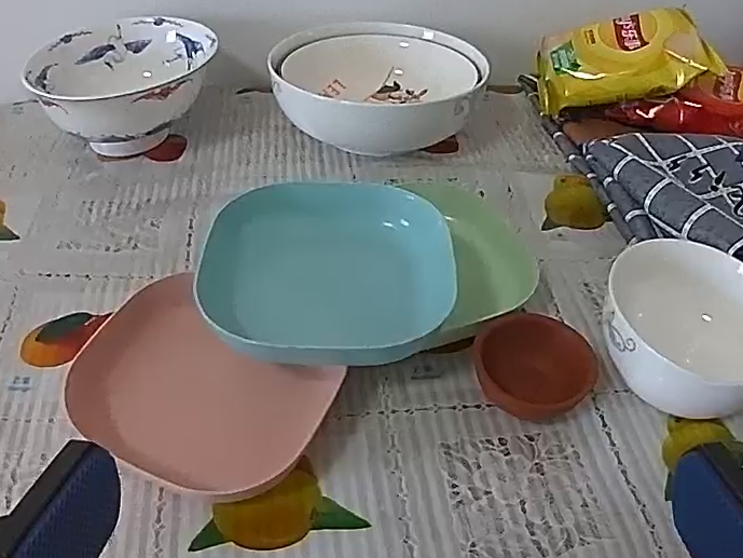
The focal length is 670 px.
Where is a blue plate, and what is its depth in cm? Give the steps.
Location: (310, 270)
Edges: (196, 273), (455, 273)
Span in the image = 455 − 196 = 259 px
Real span ≈ 14.4 cm
Depth = focal length × real span / span in the image = 670 × 14.4 / 259 = 37.3 cm
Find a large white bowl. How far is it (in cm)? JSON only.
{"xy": [382, 119], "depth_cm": 50.5}
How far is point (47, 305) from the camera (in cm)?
39.9
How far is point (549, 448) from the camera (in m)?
0.349
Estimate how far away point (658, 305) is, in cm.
40.1
